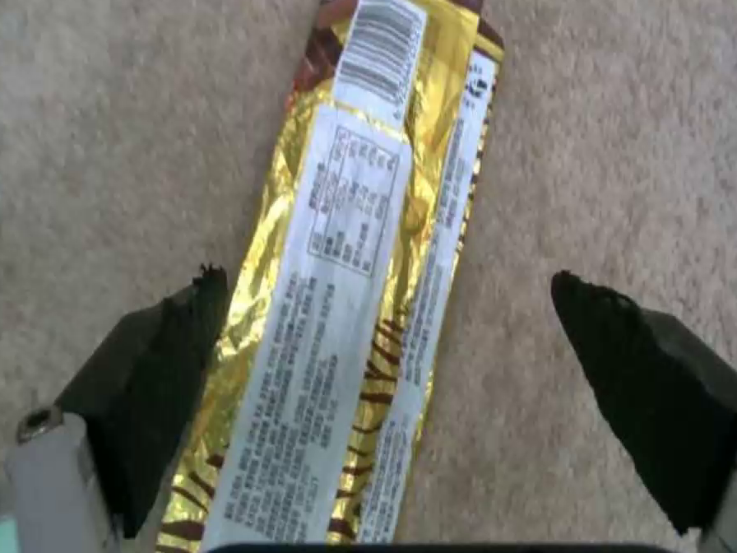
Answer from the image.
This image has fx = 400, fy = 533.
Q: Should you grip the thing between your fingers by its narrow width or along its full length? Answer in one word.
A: Width
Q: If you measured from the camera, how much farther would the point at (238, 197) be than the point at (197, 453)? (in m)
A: 0.024 metres.
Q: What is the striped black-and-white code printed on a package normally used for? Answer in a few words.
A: Scanning to identify the product
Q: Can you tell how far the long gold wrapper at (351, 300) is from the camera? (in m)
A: 0.128 metres.
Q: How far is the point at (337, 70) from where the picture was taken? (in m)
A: 0.136 metres.
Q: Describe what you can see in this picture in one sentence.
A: A shiny gold wrapper with white printed label panels and a barcode lies on a greyish-beige carpet-like surface between two black gripper fingers.
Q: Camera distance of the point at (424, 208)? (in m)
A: 0.138 metres.
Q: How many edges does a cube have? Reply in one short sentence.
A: A cube has twelve edges.
